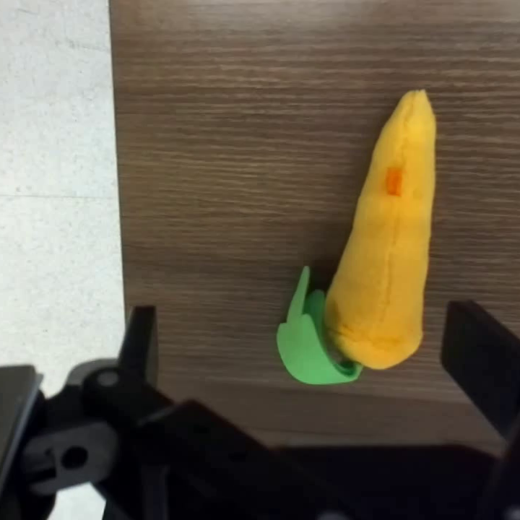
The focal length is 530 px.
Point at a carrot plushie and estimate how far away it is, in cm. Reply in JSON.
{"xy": [373, 313], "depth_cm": 20.1}
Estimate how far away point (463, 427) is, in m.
0.270
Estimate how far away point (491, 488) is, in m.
0.079
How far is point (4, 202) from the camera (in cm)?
108.1
